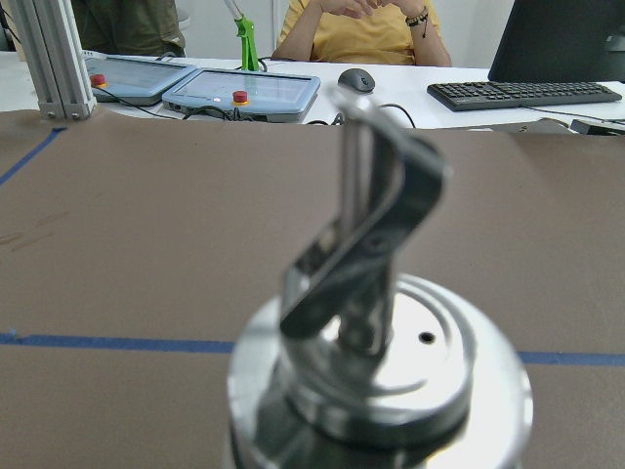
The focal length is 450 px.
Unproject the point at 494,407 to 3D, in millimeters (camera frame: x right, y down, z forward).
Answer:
(58, 56, 144)

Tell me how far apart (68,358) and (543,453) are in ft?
0.994

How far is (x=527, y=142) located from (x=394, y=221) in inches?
22.79

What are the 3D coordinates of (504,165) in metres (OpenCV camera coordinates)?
(0.236, -0.083, 0.559)

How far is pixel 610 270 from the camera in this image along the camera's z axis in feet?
1.307

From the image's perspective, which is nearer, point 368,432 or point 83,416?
point 368,432

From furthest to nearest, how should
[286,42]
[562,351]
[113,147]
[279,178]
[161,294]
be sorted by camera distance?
[286,42]
[113,147]
[279,178]
[161,294]
[562,351]

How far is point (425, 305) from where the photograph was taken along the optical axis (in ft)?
0.550

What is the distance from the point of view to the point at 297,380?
0.468 feet

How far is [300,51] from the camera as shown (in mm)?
1423

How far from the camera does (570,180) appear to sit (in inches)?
21.02

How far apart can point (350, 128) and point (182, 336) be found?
24.7cm

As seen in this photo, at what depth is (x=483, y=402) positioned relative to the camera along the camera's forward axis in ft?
0.477

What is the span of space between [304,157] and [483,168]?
21.9cm

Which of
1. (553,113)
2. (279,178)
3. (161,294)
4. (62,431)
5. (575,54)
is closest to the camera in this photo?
(62,431)

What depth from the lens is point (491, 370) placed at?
0.154 metres

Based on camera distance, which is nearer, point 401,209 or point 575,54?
point 401,209

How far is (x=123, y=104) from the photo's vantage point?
3.102 feet

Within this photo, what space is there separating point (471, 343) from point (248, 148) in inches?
18.22

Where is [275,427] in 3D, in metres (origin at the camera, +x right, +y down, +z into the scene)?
(-0.012, 0.060, 0.140)

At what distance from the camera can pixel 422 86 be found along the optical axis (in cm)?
111.2

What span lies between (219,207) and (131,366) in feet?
0.651

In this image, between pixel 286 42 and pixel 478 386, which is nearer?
pixel 478 386
